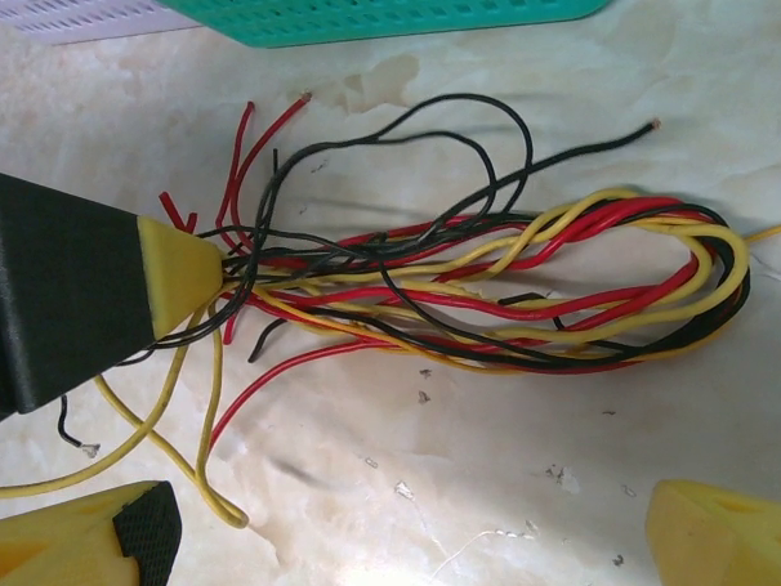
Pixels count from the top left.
How far apart sideways are the gripper tips and the teal basket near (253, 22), and in what direction in metres? Digits only. Use signs: + is left.
Answer: 0.071
Compute the distance along the gripper's forward axis from the finger tips to the teal basket. Answer in metres. Digits only.
Answer: 0.196
How should the TCP move vertically in its camera image, up or down, to point straight at the teal basket?
Answer: up
